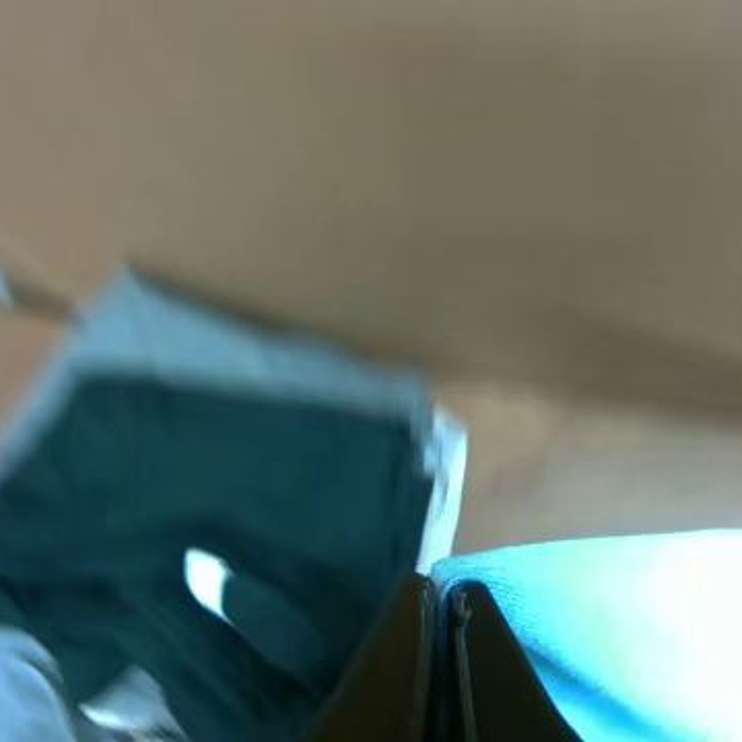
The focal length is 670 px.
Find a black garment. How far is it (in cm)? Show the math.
Location: (165, 470)
Endpoints: (77, 701), (284, 403)
Size in pixels = sqrt((284 - 77)^2 + (701 - 403)^2) = 363 px
Actual size ≈ 18.5 cm
Depth = focal length * actual size / size in pixels = 670 * 18.5 / 363 = 34.1 cm
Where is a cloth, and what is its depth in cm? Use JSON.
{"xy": [143, 332], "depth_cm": 41.8}
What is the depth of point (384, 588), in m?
0.354
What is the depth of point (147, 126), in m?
0.302
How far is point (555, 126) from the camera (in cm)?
25.2
